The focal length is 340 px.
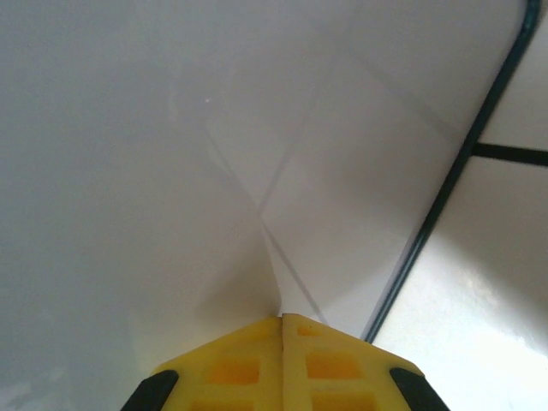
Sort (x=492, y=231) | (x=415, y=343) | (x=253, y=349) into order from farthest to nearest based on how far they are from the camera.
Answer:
(x=415, y=343) > (x=492, y=231) > (x=253, y=349)

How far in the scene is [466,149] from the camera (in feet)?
0.32

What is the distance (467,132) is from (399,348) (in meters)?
0.08

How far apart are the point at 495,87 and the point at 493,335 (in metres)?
0.07

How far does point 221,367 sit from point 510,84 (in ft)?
0.33

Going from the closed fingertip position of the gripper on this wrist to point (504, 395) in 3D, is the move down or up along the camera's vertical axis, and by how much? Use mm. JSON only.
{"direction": "down", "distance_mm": 19}

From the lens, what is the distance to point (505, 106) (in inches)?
3.49

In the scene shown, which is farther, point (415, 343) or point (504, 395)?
point (415, 343)

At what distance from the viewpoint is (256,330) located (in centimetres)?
8.1

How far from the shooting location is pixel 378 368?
0.207 feet

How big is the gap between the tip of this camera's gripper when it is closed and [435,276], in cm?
5.6

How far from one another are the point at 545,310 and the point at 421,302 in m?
0.04

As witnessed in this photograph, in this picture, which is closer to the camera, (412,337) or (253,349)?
(253,349)

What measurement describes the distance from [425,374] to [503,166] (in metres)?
0.07

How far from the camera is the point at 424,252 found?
11.4 cm

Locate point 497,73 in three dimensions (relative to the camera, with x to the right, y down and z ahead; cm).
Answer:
(6.0, -3.7, 9.0)

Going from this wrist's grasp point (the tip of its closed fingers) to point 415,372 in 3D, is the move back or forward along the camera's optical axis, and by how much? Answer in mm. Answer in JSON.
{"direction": "back", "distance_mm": 31}

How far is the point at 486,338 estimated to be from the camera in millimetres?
99

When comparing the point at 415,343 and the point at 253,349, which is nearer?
the point at 253,349

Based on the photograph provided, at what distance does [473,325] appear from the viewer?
0.10m

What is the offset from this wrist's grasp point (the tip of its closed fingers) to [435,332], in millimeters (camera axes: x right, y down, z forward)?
(52, 7, 20)

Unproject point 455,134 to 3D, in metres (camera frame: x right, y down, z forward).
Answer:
(0.054, -0.022, 0.100)

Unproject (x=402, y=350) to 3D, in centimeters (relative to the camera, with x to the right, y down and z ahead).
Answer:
(4.8, 5.3, 12.6)

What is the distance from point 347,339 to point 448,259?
0.05 metres

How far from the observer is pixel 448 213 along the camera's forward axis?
0.10m

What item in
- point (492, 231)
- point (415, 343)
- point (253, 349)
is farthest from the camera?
point (415, 343)

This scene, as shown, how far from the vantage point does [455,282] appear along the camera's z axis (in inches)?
4.14
